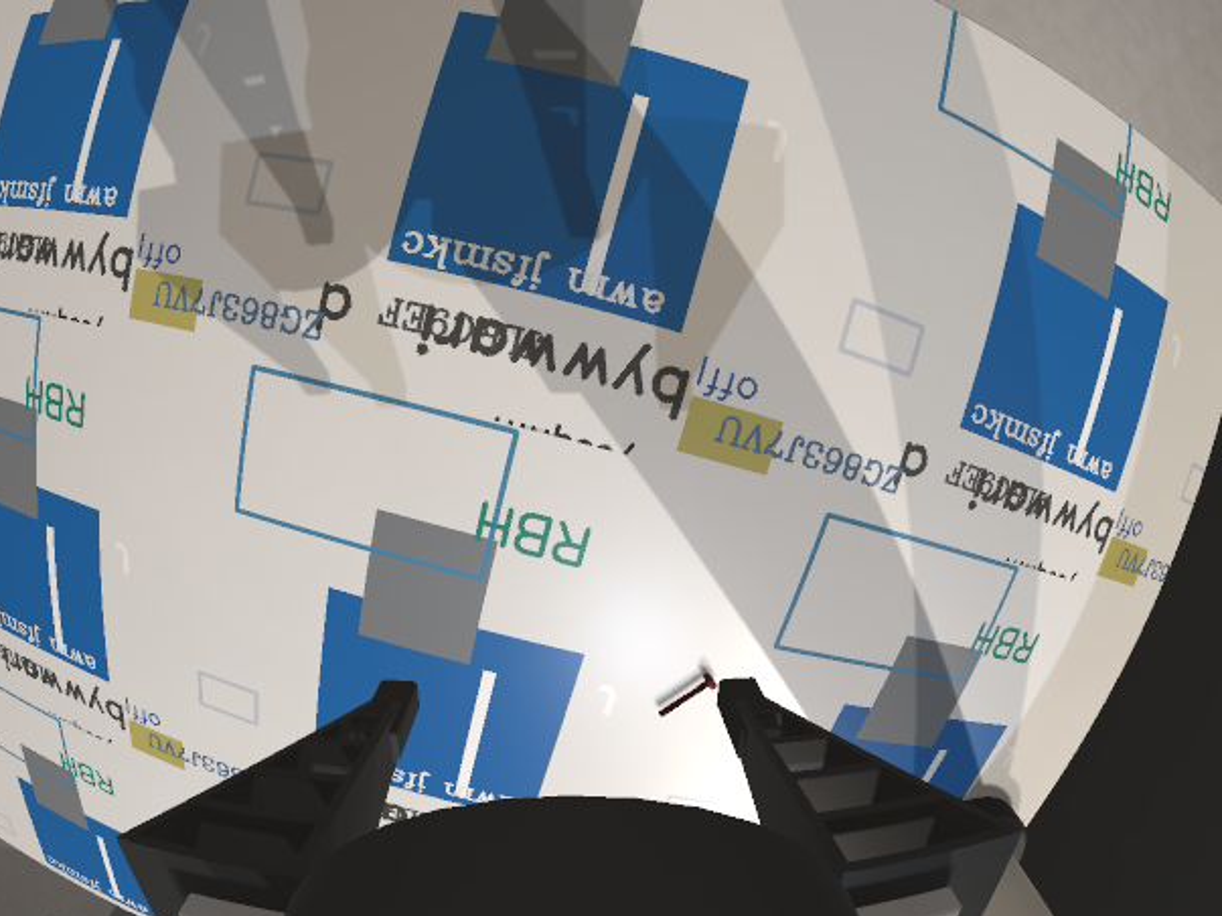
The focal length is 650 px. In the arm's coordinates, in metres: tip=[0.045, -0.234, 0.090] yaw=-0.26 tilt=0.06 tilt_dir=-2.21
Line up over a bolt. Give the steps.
Bolt: at (692, 694)
Spot straight below the gripper: (572, 562)
Offset right in the image ≈ 0.048 m
Offset up in the image ≈ -0.057 m
Image right, in the arm's axes = (cos(yaw), sin(yaw)) = (cos(-0.26), sin(-0.26)) = (0.966, -0.257)
Image up, in the arm's axes = (-sin(yaw), cos(yaw)) = (0.257, 0.966)
Move = offset right × image right + offset up × image up = 0.048 × (0.966, -0.257) + (-0.057) × (0.257, 0.966) = (0.032, -0.067) m
Goal = tip + move = (0.045, -0.234) + (0.032, -0.067) = (0.077, -0.301) m
Length of the move = √(0.032² + (-0.067)²) = 0.074 m
Already lined up (within 0.02 m)? 0.074 ≥ 0.02, so no
